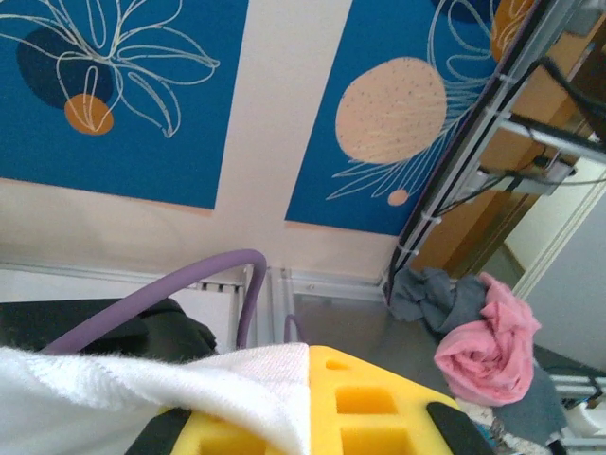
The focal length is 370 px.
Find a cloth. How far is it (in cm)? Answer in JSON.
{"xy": [485, 357], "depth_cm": 63.1}
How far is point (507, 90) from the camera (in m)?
0.52
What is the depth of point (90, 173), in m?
0.57
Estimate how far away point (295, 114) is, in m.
0.54
